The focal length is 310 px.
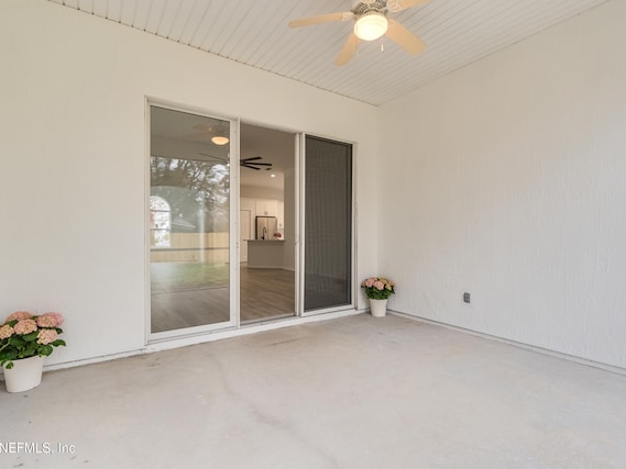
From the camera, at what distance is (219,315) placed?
3.51 m

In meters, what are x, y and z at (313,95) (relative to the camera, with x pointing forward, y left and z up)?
(4.15, 0.00, 1.85)

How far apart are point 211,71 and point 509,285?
3.88 metres

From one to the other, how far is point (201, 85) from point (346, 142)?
2.08 m

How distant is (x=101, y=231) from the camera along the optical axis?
2747 mm

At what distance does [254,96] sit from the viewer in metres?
3.65

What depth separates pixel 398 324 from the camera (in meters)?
4.01

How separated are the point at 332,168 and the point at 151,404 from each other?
135 inches

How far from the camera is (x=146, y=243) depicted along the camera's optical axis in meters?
2.99

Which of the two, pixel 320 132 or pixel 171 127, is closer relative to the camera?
pixel 171 127

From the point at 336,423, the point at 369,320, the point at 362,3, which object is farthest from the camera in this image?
the point at 369,320

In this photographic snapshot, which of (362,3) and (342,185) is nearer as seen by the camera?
(362,3)

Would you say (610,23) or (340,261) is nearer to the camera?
(610,23)

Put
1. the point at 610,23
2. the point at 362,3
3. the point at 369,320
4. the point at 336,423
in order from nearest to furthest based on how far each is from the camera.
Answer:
1. the point at 336,423
2. the point at 362,3
3. the point at 610,23
4. the point at 369,320

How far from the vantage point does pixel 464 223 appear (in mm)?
3696

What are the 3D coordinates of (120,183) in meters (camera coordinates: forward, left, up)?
(2.83, 1.76, 0.46)

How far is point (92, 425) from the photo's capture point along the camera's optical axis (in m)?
1.84

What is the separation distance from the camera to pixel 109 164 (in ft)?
9.13

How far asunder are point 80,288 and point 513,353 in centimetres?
401

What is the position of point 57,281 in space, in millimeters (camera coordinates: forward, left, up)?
(2566, 2123, -393)

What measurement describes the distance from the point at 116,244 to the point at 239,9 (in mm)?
2357

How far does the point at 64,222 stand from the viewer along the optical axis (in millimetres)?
2594

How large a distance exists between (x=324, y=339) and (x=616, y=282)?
261 centimetres
